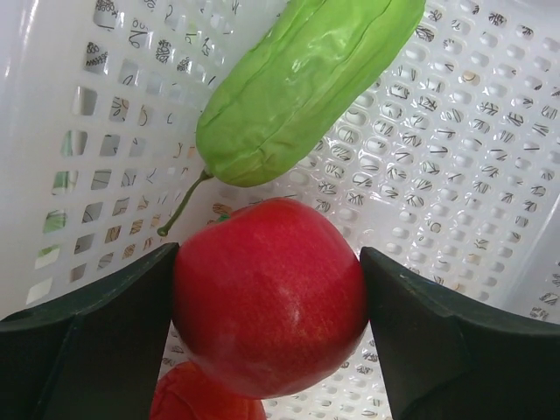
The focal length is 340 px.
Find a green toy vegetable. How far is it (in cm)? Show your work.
Pixel: (327, 48)
Opposite edges: (261, 41), (342, 111)
Span in pixels = √((342 - 261)² + (111 - 41)²) = 107 px
Physical span ≈ 4.0 cm
Depth = focal length × physical span / span in pixels = 340 × 4.0 / 107 = 12.7 cm
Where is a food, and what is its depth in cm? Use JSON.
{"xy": [271, 317], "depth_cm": 10.0}
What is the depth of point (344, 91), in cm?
12.7
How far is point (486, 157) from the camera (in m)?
0.179
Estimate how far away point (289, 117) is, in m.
0.124
